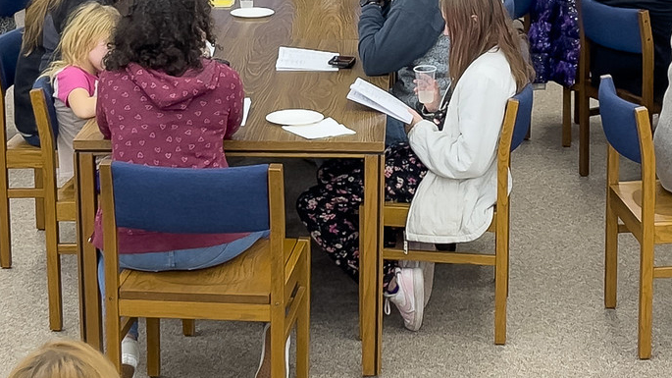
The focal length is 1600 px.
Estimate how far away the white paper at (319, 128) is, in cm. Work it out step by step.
Edge pixels: (283, 128), (355, 132)
Real size parallel to the image plane ≈ 18.9 cm
Apparent size = √((355 - 283)² + (132 - 128)²) = 72 px
Distance = focal length · real size / apparent size = 1600 · 18.9 / 72 = 420.0 cm
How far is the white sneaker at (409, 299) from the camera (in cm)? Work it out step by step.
Edge pixels: (422, 262), (407, 329)
Real size parallel to the image plane ≈ 19.6 cm
Apparent size = √((422 - 407)² + (329 - 262)²) = 69 px
Distance = focal length · real size / apparent size = 1600 · 19.6 / 69 = 454.5 cm
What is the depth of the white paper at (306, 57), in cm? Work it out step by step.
Edge pixels: (277, 54), (338, 55)
Real size parallel to the image plane ≈ 19.3 cm
Apparent size = √((338 - 277)² + (55 - 54)²) = 61 px
Distance = focal length · real size / apparent size = 1600 · 19.3 / 61 = 506.2 cm
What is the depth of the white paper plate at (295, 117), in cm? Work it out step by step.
Edge pixels: (265, 116), (325, 116)
Real size parallel to the image plane ≈ 16.2 cm
Apparent size = 325 - 265 = 60 px
Distance = focal length · real size / apparent size = 1600 · 16.2 / 60 = 432.0 cm
